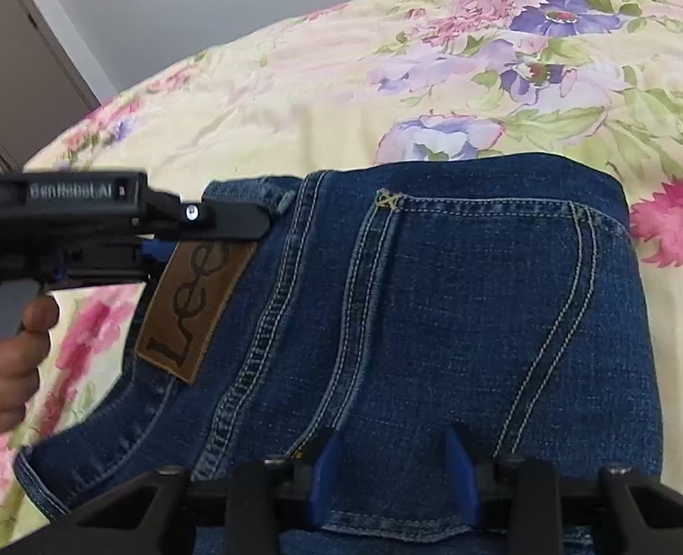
camera to point [608, 413] distance pls
(in mm) A rough figure will do. Reply in plain English.
Answer: The depth is 126 millimeters.
depth from camera for point [453, 122]
(in mm) A rough figure will do. Reply in plain English.
Answer: About 284 millimeters.
What depth does the camera see point [502, 71] at in mm? A rough figure will do. Reply in plain English.
Answer: Looks like 310 millimeters.
Depth to point [105, 334], please. (in mm) A rough figure will do. Reply in plain English.
Answer: Point [105, 334] sits about 324 millimeters away.
Let me check the distance from point [678, 186] to point [453, 122]. (in mm) A rough figure will do. Reply in plain English.
Answer: approx 144 millimeters
Length of the straight line joining point [37, 69] and point [608, 413] in mm? A rough figure will do. Reply in plain English.
Answer: Approximately 3082 millimeters.
